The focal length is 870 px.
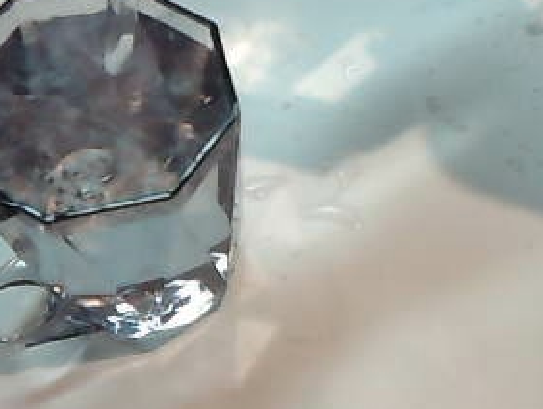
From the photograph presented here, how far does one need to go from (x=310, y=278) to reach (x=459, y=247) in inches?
2.34

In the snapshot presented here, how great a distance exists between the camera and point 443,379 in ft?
1.01

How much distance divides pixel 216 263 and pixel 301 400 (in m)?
0.06

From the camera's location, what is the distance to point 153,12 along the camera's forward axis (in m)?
0.27

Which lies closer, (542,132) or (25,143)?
(25,143)

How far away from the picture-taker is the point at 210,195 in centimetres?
25.9

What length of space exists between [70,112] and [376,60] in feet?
0.52

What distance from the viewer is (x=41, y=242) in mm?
241

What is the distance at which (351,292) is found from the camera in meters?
0.33

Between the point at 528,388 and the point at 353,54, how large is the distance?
0.17m

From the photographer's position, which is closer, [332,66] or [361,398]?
[361,398]

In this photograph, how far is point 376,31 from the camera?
1.286 ft

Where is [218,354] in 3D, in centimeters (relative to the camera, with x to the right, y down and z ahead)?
(-1.9, 5.4, 31.7)

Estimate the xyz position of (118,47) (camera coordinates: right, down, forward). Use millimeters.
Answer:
(-47, -48, 282)

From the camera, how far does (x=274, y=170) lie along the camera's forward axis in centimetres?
35.6

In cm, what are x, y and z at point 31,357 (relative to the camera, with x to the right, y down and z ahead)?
(-8.4, 5.4, 31.9)

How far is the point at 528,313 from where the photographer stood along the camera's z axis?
32.0cm

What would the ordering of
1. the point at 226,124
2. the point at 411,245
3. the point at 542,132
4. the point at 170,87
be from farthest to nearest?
the point at 542,132, the point at 411,245, the point at 170,87, the point at 226,124

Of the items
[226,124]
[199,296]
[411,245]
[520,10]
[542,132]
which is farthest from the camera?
[520,10]

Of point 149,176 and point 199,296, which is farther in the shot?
point 199,296

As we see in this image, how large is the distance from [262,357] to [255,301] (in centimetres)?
2.2

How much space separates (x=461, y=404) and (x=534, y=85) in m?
0.15

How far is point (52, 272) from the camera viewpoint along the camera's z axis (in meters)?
0.26
